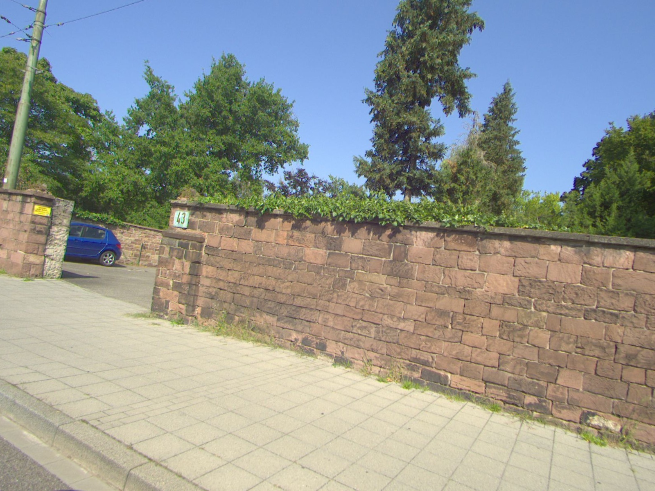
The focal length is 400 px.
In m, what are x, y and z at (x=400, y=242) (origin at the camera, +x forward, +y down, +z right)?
(5.21, -0.04, 0.96)

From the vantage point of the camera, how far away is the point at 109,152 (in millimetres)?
34740

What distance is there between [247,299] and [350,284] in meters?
1.85

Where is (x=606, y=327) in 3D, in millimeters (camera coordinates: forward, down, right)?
(3922, 797, 2826)

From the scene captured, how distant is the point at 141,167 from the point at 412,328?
123 ft

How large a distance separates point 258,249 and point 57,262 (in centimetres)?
677

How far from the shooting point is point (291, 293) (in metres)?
6.06

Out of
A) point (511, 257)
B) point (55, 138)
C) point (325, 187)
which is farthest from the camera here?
point (325, 187)

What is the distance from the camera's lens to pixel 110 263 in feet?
55.3

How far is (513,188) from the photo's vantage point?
82.9 feet

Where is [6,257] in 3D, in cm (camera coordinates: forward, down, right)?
(1014, 29, -768)

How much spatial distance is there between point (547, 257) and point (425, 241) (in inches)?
54.9

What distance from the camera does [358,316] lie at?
541 centimetres

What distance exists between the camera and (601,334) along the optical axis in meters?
3.93

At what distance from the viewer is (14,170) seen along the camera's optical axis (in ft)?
44.8

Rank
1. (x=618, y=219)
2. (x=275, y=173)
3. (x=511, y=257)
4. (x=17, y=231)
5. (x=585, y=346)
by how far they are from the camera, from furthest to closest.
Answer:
(x=275, y=173), (x=618, y=219), (x=17, y=231), (x=511, y=257), (x=585, y=346)

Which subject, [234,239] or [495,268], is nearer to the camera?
[495,268]

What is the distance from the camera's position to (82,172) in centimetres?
3101

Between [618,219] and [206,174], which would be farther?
[206,174]

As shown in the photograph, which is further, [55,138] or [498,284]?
[55,138]

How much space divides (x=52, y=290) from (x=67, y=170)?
26.6m

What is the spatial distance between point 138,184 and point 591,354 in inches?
1252

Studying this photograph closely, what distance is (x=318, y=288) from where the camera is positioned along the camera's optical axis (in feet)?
19.2
